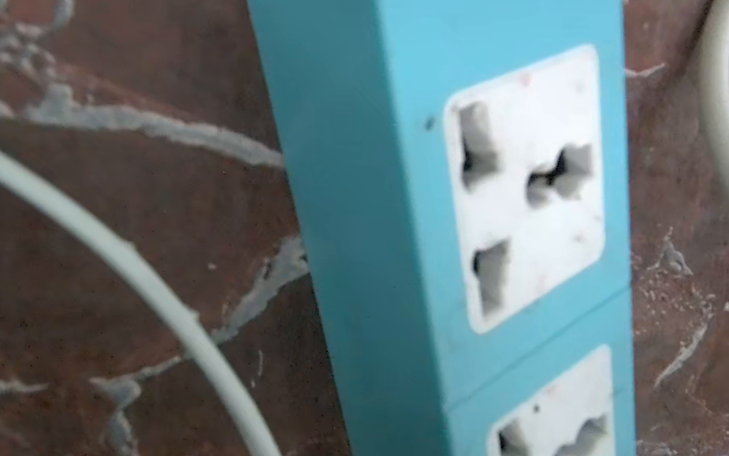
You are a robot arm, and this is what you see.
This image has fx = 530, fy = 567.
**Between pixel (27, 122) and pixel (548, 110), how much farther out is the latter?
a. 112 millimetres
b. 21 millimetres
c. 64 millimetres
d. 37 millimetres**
b.

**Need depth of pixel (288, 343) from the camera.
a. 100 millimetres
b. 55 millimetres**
a.

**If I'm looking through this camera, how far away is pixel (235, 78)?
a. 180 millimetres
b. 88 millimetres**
b.

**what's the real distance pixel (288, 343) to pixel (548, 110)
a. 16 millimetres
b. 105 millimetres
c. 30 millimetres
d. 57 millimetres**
d.

